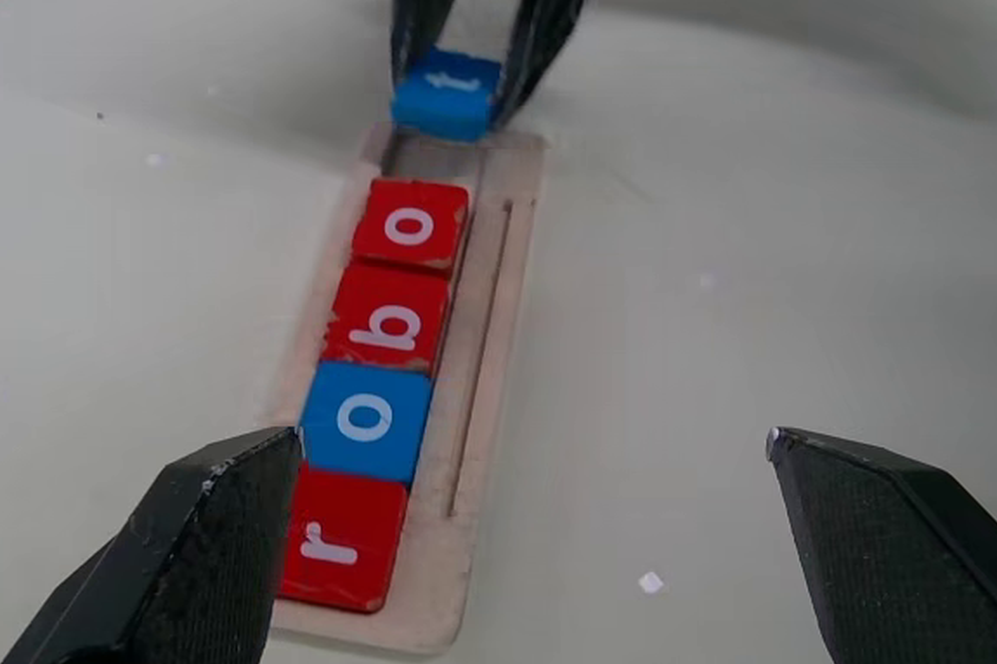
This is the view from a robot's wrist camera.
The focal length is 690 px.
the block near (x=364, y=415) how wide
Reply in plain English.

Looks like 0.031 metres.

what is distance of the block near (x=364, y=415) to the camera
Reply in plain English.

Around 0.178 metres.

